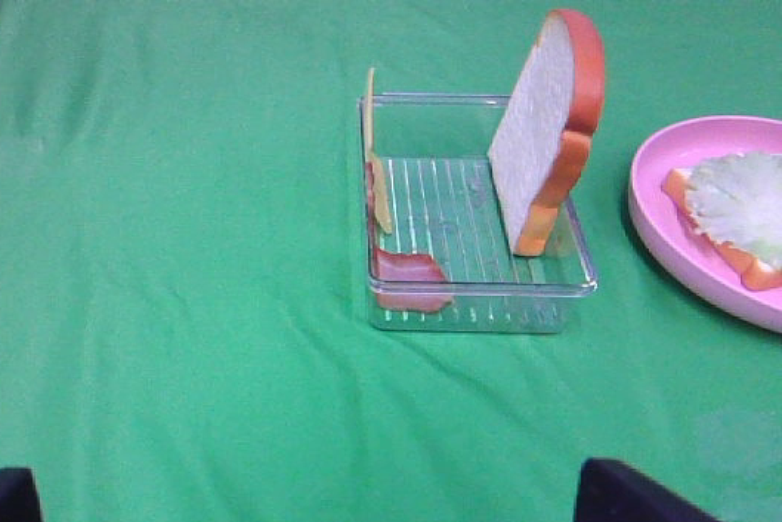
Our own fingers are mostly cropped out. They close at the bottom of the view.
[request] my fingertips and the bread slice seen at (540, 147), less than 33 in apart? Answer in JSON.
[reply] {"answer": true}
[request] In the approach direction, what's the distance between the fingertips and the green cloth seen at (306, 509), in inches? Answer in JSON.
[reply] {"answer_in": 8.7}
